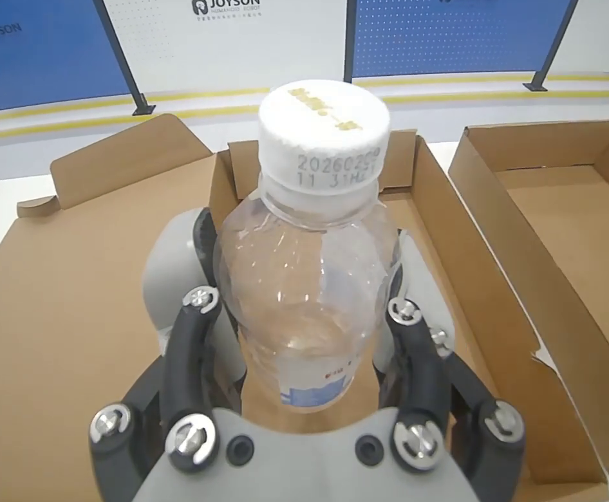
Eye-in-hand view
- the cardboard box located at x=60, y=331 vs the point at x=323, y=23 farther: point at x=323, y=23
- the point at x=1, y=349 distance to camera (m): 0.24
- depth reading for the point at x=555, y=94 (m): 2.07
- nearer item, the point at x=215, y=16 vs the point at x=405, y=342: point at x=405, y=342
